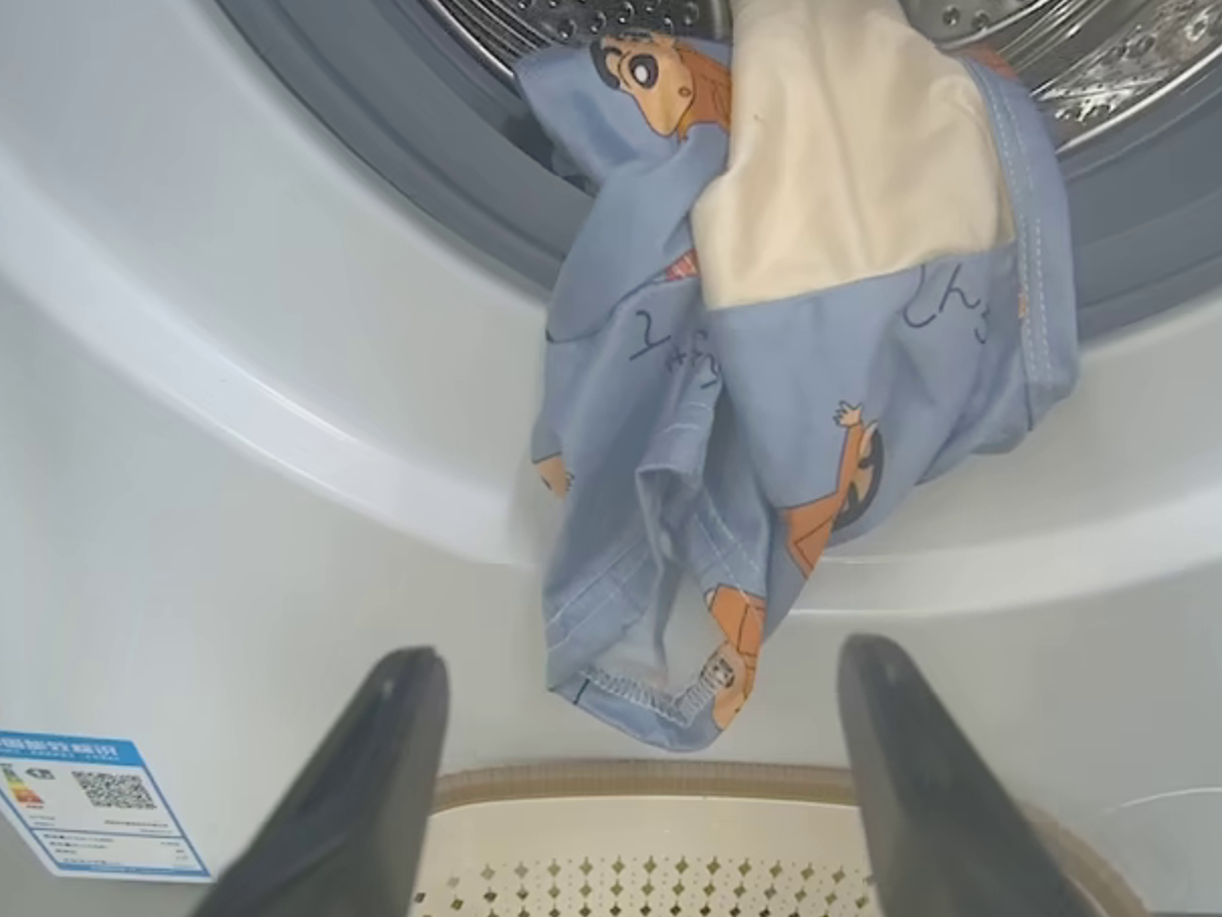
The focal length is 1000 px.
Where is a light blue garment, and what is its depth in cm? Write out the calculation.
Location: (746, 427)
Endpoints: (544, 395), (1073, 378)
Size in the image = √((1073 - 544)² + (395 - 378)²) = 529 px
True size ≈ 12.5 cm
Depth = focal length × true size / size in the image = 1000 × 12.5 / 529 = 23.6 cm
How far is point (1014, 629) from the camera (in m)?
0.311
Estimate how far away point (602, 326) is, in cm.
22.8
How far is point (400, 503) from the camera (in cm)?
28.1
